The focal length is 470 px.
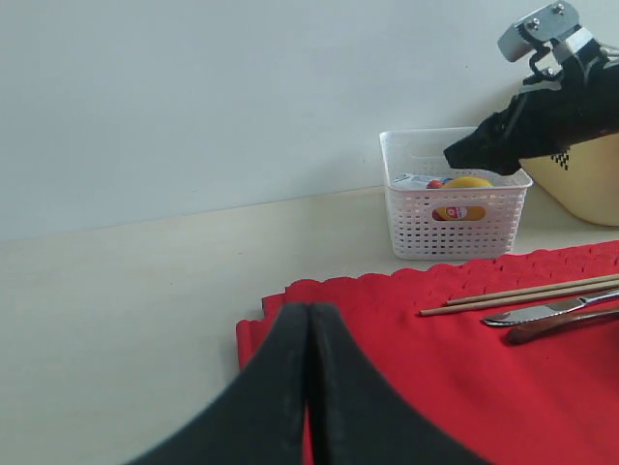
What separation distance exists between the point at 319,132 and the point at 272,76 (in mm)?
109

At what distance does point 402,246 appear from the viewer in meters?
0.551

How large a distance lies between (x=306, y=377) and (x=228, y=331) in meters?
0.381

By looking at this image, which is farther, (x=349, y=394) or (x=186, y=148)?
(x=186, y=148)

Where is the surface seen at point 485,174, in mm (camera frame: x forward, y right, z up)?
(660, 245, 50)

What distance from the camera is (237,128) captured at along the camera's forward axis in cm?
67.6

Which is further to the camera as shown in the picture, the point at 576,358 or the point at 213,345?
the point at 213,345

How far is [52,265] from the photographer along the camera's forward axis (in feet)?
1.973

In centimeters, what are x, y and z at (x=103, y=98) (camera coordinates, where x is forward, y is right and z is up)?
(61.5, -26.2, 14.4)

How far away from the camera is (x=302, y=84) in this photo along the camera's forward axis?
0.674 meters

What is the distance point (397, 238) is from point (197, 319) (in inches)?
9.33

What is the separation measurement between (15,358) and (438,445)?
1.617ft

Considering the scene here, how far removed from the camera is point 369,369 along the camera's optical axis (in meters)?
0.085

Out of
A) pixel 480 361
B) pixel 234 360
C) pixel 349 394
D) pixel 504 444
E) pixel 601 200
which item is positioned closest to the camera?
pixel 349 394

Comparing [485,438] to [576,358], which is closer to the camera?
[485,438]

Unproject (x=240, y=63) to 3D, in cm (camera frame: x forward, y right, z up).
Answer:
(63.9, -9.0, 19.7)

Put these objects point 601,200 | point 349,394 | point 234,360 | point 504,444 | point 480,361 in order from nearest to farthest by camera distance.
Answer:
1. point 349,394
2. point 504,444
3. point 480,361
4. point 234,360
5. point 601,200

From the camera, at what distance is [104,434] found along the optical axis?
0.364m

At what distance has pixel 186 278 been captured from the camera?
553mm

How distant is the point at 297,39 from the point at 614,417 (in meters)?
0.538

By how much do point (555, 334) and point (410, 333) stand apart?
12.4 centimetres

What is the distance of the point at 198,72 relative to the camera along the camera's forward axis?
2.069 ft

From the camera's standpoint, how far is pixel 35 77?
0.587m
